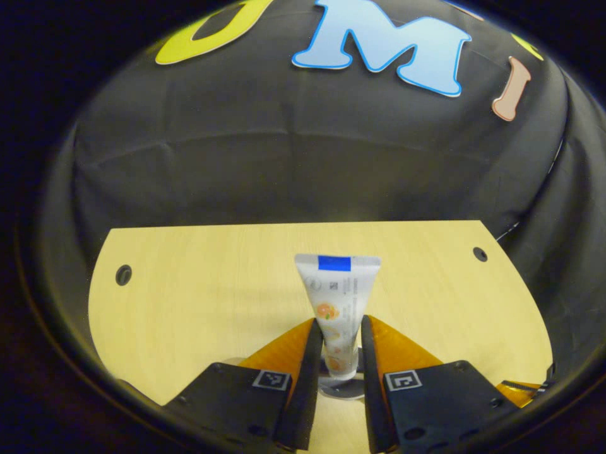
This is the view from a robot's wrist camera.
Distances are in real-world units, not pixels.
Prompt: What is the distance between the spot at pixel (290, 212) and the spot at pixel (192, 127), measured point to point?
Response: 35.4 centimeters.

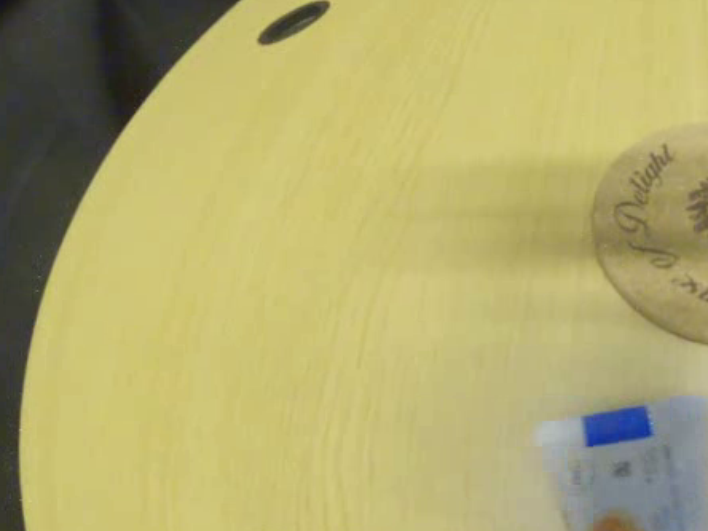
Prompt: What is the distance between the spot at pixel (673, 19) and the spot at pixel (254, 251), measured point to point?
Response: 21.3 centimeters.

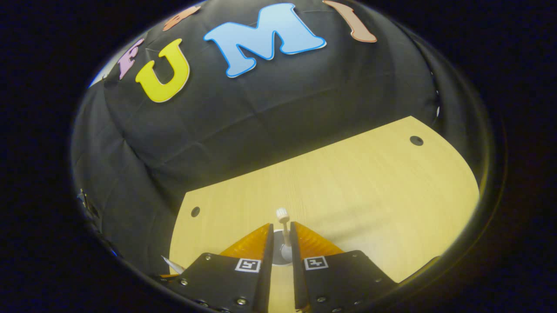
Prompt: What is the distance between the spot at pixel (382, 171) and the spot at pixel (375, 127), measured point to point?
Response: 34.8 centimeters.

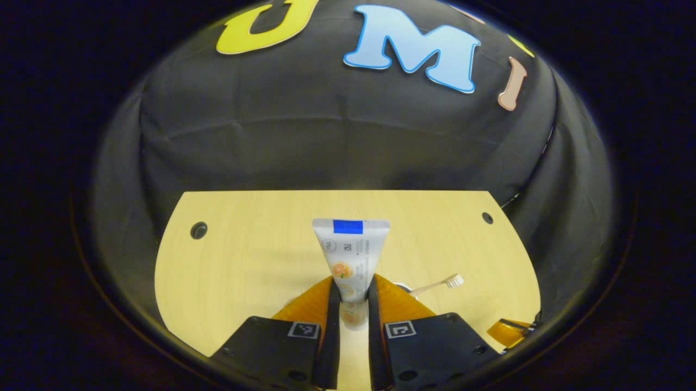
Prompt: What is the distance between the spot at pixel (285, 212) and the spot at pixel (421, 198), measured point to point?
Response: 36.9 centimeters.

